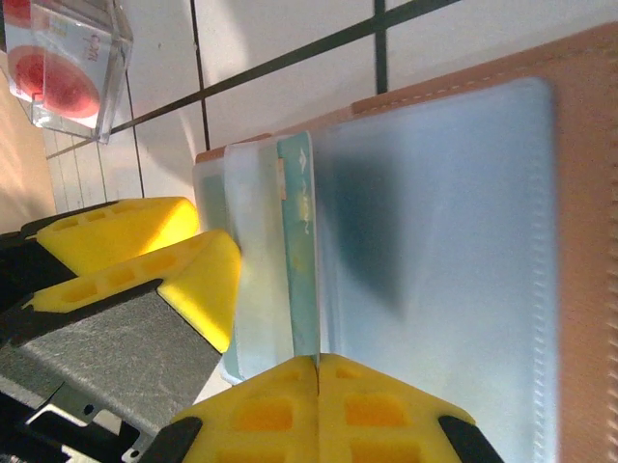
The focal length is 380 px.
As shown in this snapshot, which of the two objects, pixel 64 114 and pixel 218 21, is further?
pixel 64 114

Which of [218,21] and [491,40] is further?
[218,21]

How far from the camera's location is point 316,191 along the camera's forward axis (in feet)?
0.384

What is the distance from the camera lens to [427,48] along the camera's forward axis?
0.284 ft

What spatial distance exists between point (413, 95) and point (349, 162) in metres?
0.025

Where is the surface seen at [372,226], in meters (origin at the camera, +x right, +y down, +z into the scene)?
(0.017, -0.003, 0.103)

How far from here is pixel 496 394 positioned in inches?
3.26

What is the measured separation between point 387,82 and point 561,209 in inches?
2.01

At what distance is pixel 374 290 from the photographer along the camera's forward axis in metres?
0.105

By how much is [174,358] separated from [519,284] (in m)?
0.095

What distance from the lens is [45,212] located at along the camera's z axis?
0.623m

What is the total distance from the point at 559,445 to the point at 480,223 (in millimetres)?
46

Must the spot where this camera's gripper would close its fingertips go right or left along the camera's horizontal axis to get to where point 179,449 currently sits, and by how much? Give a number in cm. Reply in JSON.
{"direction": "left", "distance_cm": 2.1}

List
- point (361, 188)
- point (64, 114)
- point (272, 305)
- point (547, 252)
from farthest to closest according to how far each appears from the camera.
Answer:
1. point (64, 114)
2. point (272, 305)
3. point (361, 188)
4. point (547, 252)

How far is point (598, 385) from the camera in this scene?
0.223ft

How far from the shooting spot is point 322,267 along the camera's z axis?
120 millimetres

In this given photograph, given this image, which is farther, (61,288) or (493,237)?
(61,288)

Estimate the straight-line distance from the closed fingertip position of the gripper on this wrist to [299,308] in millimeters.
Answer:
26

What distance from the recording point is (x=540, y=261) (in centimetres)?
7.4

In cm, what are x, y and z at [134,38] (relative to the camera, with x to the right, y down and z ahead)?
(-10.1, -11.4, 21.8)

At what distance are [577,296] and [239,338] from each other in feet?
0.405

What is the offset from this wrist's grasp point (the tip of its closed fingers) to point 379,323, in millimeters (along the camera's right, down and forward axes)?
(17, -10, 12)

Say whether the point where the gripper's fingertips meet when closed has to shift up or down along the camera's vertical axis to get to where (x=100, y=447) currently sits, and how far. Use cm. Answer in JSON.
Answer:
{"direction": "down", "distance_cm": 3.3}

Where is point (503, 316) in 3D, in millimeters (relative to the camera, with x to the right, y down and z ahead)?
(41, 17, 79)

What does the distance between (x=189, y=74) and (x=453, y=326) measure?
0.157 m

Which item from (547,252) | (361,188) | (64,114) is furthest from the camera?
(64,114)

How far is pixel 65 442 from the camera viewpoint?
0.111 metres
